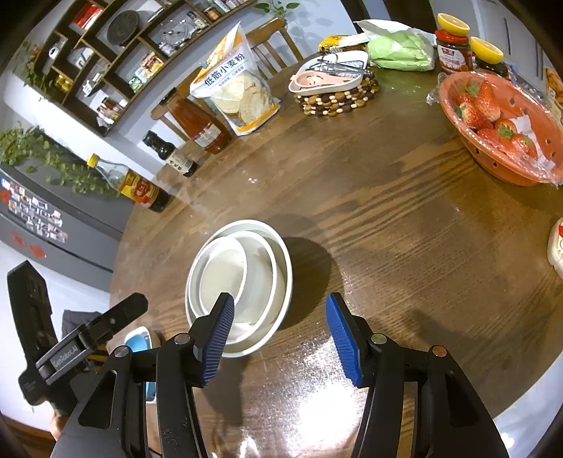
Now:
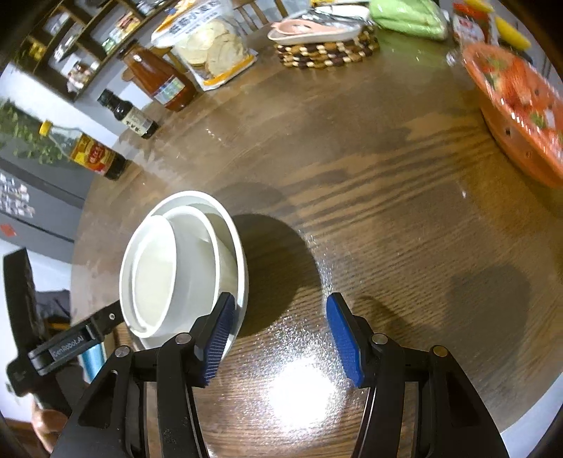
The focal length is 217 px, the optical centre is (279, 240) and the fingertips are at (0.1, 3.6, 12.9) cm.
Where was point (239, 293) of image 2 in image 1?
[287, 297]
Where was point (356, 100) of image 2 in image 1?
[364, 142]
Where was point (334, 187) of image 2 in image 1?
[349, 213]
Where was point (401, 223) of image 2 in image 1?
[398, 234]
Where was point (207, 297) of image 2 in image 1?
[261, 302]
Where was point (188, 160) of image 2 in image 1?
[230, 197]
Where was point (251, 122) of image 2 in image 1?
[282, 166]
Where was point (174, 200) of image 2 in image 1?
[234, 227]
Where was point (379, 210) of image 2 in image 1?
[382, 226]
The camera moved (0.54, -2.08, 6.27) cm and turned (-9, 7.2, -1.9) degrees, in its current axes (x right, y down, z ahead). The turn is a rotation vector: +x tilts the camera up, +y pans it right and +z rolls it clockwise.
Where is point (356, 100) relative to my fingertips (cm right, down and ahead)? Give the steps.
Same point in image 1: (364, 142)
Lens distortion: too large to triangulate
Estimated depth ~ 18.3 cm
Right of the camera ~ 8.1 cm
Down from the camera ~ -14.8 cm
From the fingertips = (right, down, depth) - fingertips = (8.1, -14.8, 18.3) - (0.1, 3.6, 12.9) = (8.0, -18.4, 5.4) cm
Between the fingers? no
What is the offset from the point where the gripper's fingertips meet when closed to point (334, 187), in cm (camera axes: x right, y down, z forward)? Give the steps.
Same point in image 1: (349, 213)
Lens distortion: too large to triangulate
Estimated depth ~ 16.8 cm
Right of the camera ~ 4.4 cm
Down from the camera ~ -4.3 cm
From the fingertips = (right, down, depth) - fingertips = (4.4, -4.3, 16.8) - (0.1, 3.6, 12.9) = (4.3, -7.9, 3.9) cm
Between the fingers? no
